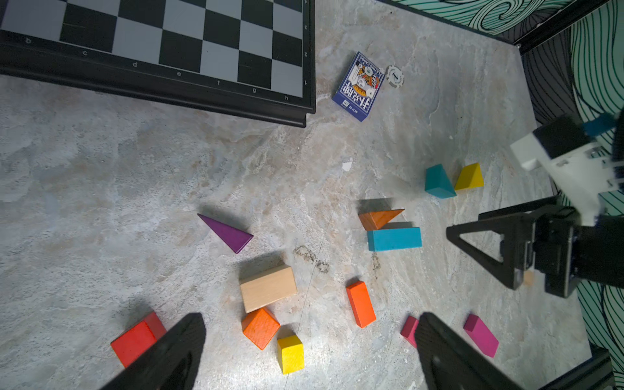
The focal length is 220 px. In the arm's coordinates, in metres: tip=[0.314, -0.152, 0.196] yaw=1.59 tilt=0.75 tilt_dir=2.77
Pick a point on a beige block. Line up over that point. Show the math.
Beige block: at (268, 286)
Spot straight below the gripper: (260, 278)
Offset right in the image ≈ 0.009 m
Offset up in the image ≈ -0.008 m
Image right, in the arm's axes = (cos(yaw), sin(yaw)) = (cos(1.59), sin(1.59)) = (-0.019, 1.000)
Image up, in the arm's axes = (-sin(yaw), cos(yaw)) = (-1.000, -0.019)
Move = offset right × image right + offset up × image up = 0.009 × (-0.019, 1.000) + (-0.008) × (-1.000, -0.019) = (0.008, 0.009) m
Target = tip + move = (0.314, -0.152) + (0.008, 0.009) = (0.322, -0.143) m
Length of the move = √(0.008² + 0.009²) = 0.012 m
Lined up to begin with (within 0.02 m)? 0.012 < 0.02, so yes
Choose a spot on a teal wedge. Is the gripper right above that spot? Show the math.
Teal wedge: at (438, 182)
Spot straight below the gripper: (260, 278)
Offset right in the image ≈ 0.280 m
Offset up in the image ≈ 0.128 m
Image right, in the arm's axes = (cos(yaw), sin(yaw)) = (cos(1.59), sin(1.59)) = (-0.019, 1.000)
Image up, in the arm's axes = (-sin(yaw), cos(yaw)) = (-1.000, -0.019)
Move = offset right × image right + offset up × image up = 0.280 × (-0.019, 1.000) + 0.128 × (-1.000, -0.019) = (-0.133, 0.278) m
Target = tip + move = (0.314, -0.152) + (-0.133, 0.278) = (0.181, 0.126) m
Length of the move = √((-0.133)² + 0.278²) = 0.308 m
Lined up (within 0.02 m)? 0.308 ≥ 0.02, so no
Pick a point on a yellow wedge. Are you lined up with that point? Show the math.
Yellow wedge: at (469, 176)
Spot straight below the gripper: (260, 278)
Offset right in the image ≈ 0.362 m
Offset up in the image ≈ 0.148 m
Image right, in the arm's axes = (cos(yaw), sin(yaw)) = (cos(1.59), sin(1.59)) = (-0.019, 1.000)
Image up, in the arm's axes = (-sin(yaw), cos(yaw)) = (-1.000, -0.019)
Move = offset right × image right + offset up × image up = 0.362 × (-0.019, 1.000) + 0.148 × (-1.000, -0.019) = (-0.155, 0.359) m
Target = tip + move = (0.314, -0.152) + (-0.155, 0.359) = (0.159, 0.207) m
Length of the move = √((-0.155)² + 0.359²) = 0.391 m
Lined up (within 0.02 m)? 0.391 ≥ 0.02, so no
